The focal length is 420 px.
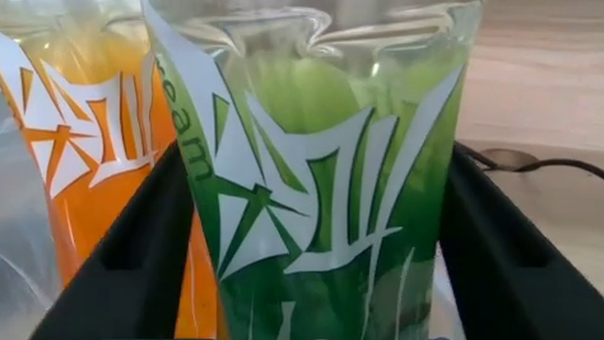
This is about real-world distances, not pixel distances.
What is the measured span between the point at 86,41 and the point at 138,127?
0.092ft

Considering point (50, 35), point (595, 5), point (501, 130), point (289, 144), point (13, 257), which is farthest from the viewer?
point (501, 130)

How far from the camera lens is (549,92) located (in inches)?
14.08

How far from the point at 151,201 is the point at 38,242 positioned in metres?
0.16

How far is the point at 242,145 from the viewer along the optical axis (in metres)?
0.07

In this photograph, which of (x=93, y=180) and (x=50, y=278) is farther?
(x=50, y=278)

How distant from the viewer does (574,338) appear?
0.07 meters

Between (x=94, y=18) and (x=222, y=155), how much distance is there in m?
0.06

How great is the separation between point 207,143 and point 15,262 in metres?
0.19

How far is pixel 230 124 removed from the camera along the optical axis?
74 mm

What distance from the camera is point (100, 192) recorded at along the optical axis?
0.12 m

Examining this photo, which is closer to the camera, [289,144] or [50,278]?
[289,144]

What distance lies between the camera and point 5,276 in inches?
7.84

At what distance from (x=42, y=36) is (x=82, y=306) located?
0.242 feet

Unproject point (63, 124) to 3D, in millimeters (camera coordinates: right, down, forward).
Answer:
(-68, -13, 115)

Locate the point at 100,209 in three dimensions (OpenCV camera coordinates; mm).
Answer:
(-63, 12, 127)

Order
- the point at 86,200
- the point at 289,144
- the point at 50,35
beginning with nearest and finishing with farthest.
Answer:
the point at 289,144
the point at 50,35
the point at 86,200

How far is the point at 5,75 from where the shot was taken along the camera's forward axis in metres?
0.11

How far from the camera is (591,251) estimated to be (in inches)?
9.69

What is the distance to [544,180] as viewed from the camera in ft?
1.06

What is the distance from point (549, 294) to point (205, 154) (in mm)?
66

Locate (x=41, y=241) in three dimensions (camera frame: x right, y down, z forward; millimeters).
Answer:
(-137, 37, 211)

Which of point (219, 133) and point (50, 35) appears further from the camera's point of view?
point (50, 35)
